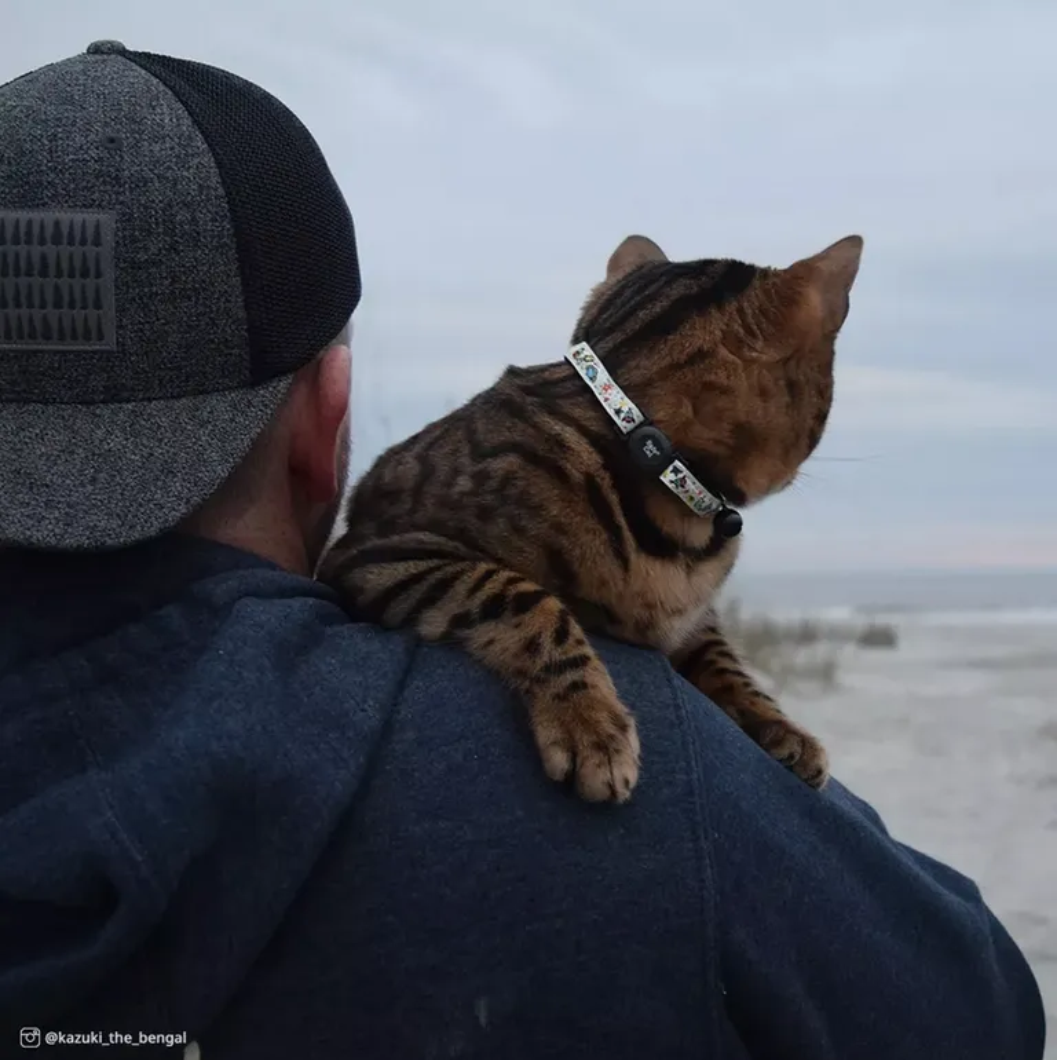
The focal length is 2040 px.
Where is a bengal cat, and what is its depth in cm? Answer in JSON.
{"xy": [592, 512], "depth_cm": 81.0}
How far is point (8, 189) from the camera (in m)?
0.651
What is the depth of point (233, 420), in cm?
66.9
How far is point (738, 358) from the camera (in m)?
0.870
